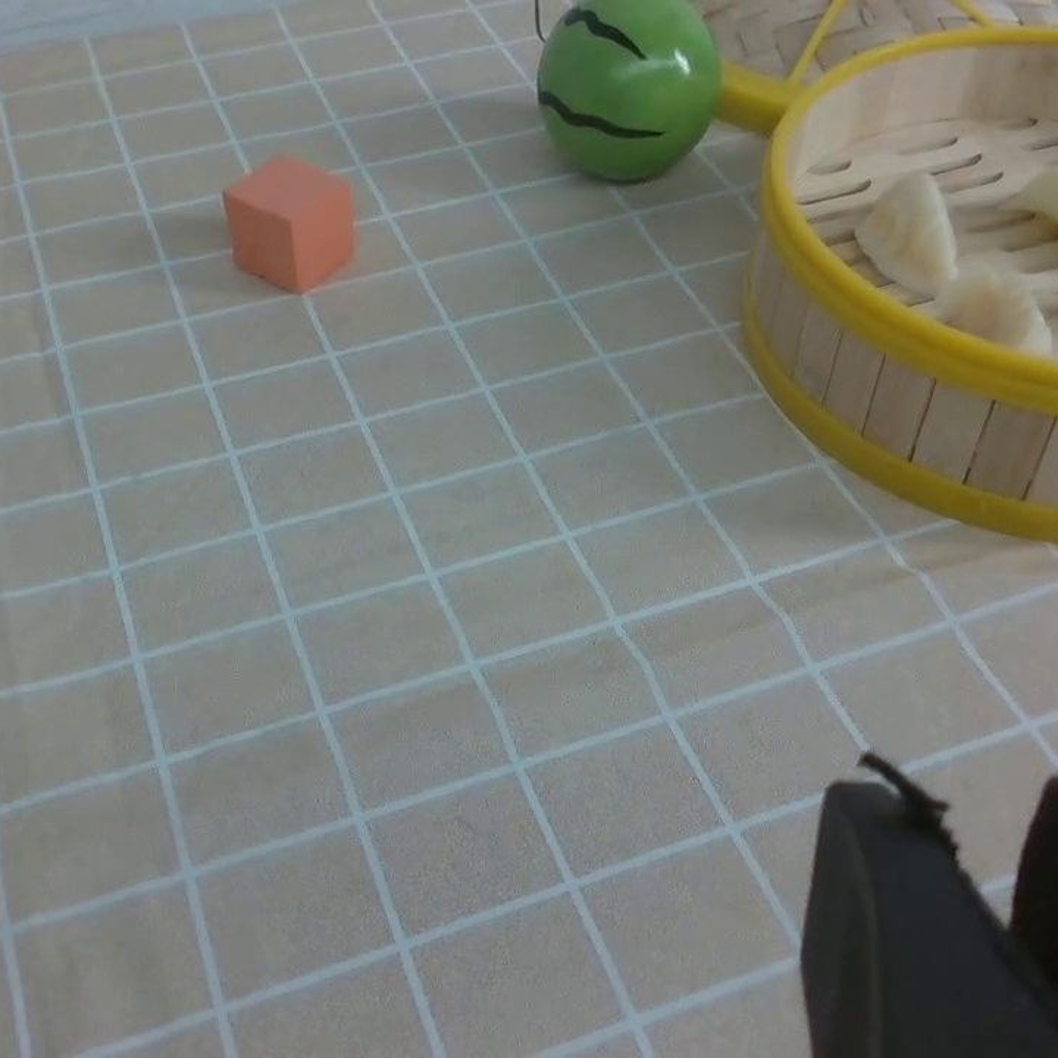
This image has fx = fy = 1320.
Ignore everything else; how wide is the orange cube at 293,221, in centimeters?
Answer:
5.0 cm
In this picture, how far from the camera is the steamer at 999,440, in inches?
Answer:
16.0 in
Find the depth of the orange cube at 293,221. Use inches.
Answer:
19.7 in
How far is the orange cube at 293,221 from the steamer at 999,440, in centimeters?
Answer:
26.2 cm
